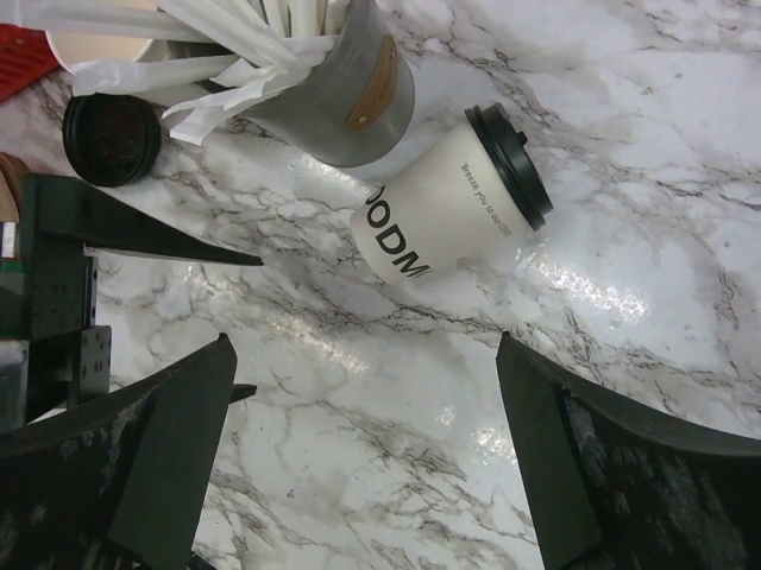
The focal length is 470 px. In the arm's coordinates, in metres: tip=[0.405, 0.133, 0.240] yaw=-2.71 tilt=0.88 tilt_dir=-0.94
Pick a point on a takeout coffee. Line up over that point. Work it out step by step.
Takeout coffee: at (471, 195)
Where the gripper would land: (444, 307)
Error right in the image ≈ 0.027 m
Error up in the image ≈ 0.070 m
Image right, in the arm's axes = (cos(yaw), sin(yaw)) = (cos(-2.71), sin(-2.71)) = (-0.908, -0.418)
Image up, in the arm's axes = (-sin(yaw), cos(yaw)) = (0.418, -0.908)
Move = error right · image right + error up · image up = 0.027 · (-0.908, -0.418) + 0.070 · (0.418, -0.908) = (0.005, -0.075) m
Target = tip + move = (0.405, 0.133) + (0.005, -0.075) = (0.410, 0.058) m
Distance to move = √(0.005² + (-0.075)²) = 0.075 m
Already lined up (within 0.02 m)? 0.075 ≥ 0.02, so no
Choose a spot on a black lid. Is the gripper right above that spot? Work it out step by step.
Black lid: at (112, 131)
Where the gripper would land: (444, 307)
Error right in the image ≈ -0.292 m
Error up in the image ≈ 0.159 m
Image right, in the arm's axes = (cos(yaw), sin(yaw)) = (cos(-2.71), sin(-2.71)) = (-0.908, -0.418)
Image up, in the arm's axes = (-sin(yaw), cos(yaw)) = (0.418, -0.908)
Move = error right · image right + error up · image up = -0.292 · (-0.908, -0.418) + 0.159 · (0.418, -0.908) = (0.332, -0.022) m
Target = tip + move = (0.405, 0.133) + (0.332, -0.022) = (0.737, 0.111) m
Distance to move = √(0.332² + (-0.022)²) = 0.333 m
Lined up (within 0.02 m)? 0.333 ≥ 0.02, so no
